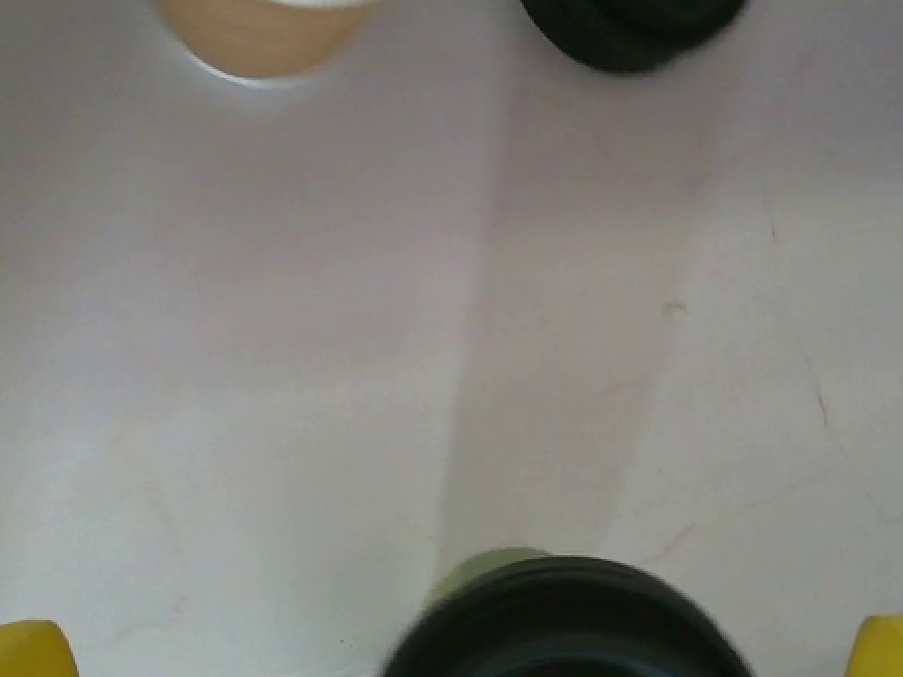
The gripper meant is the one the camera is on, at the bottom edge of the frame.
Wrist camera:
**Question:** how should u move the fingers to reach the small round container at (256, 28) (side, height, depth)
No need to be exact.
**Answer:** 5 centimetres left, 7 centimetres up and 14 centimetres forward in the hand's frame.

